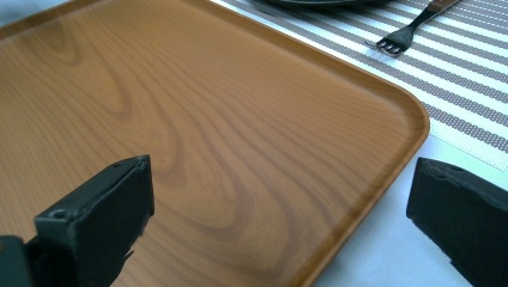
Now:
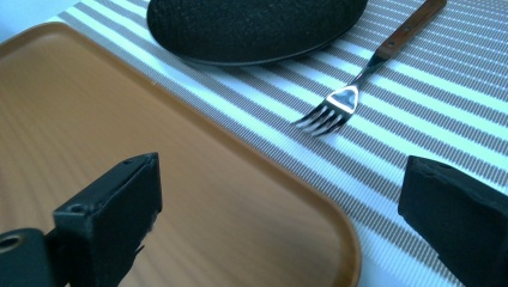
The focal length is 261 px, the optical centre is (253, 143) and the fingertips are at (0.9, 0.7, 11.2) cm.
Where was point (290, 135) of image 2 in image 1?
[357, 58]
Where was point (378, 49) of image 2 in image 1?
[429, 5]
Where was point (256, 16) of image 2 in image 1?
out of view
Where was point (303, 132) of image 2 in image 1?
[367, 56]
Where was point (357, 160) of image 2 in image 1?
[415, 76]
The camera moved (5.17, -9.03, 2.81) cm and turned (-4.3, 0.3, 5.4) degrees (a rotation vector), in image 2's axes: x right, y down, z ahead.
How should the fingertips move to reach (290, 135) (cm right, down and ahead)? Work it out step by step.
Same point in image 1: (357, 58)
Lens distortion: small
With the camera's turn undone = (357, 58) rotated by (4.3, -0.3, -5.4) degrees = (349, 26)
Disparity in y = 26 - 135 = -109 px
Pixels from centre = 26 - 143 = -117 px
Depth = (focal length * move down - pixels from centre * move ahead) / disparity = (261 * (-9.03) - (-117) * 2.81) / (-109) = (-2356.83 - (-328.77)) / (-109) = -2028.06 / (-109) = 18.6 cm
Right of the camera = (x - centre x) * depth / focal length = (290 - 253) * 18.6 / 261 = 2.6 cm
Down from the camera = (y - centre y) * depth / focal length = (135 - 143) * 18.6 / 261 = -0.6 cm
From the fingertips = (right, down, depth) - fingertips = (2.6, -0.6, 18.6) - (0.9, 0.7, 11.2) = (1.7, -1.3, 7.4) cm
Between the fingers? no
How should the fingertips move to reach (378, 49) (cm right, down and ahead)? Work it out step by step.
Same point in image 1: (429, 5)
Lens distortion: small
With the camera's turn undone = (429, 5) rotated by (4.3, -0.3, -5.4) degrees = (420, -38)
Disparity in y = -38 - 49 = -87 px
Pixels from centre = -38 - 143 = -181 px
Depth = (focal length * move down - pixels from centre * move ahead) / disparity = (261 * (-9.03) - (-181) * 2.81) / (-87) = (-2356.83 - (-508.61)) / (-87) = -1848.22 / (-87) = 21.2 cm
Right of the camera = (x - centre x) * depth / focal length = (378 - 253) * 21.2 / 261 = 10.2 cm
Down from the camera = (y - centre y) * depth / focal length = (49 - 143) * 21.2 / 261 = -7.6 cm
From the fingertips = (right, down, depth) - fingertips = (10.2, -7.6, 21.2) - (0.9, 0.7, 11.2) = (9.3, -8.3, 10.0) cm
Between the fingers? no
